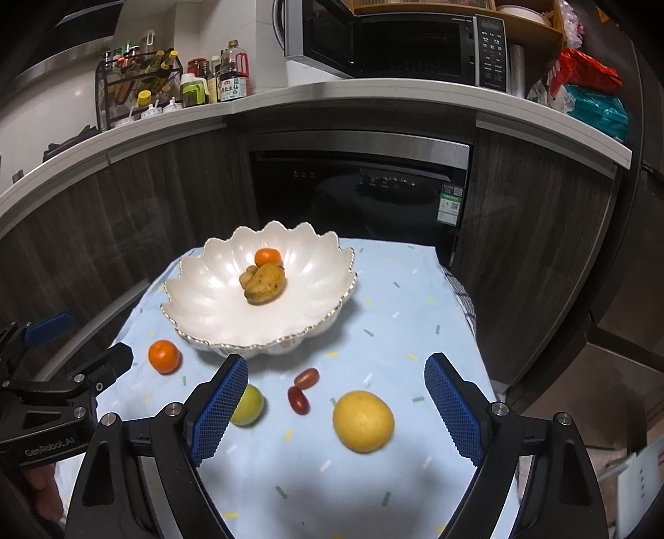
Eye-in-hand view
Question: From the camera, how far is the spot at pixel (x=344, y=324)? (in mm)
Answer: 346 mm.

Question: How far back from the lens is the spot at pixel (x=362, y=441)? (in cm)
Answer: 18.5 cm.

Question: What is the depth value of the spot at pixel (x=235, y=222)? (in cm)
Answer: 75.6 cm.

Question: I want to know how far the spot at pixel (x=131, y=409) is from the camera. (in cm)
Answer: 22.0 cm.

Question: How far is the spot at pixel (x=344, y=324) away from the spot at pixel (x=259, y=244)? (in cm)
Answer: 22.3 cm.

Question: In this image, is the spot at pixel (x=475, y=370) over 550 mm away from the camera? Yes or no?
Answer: No.

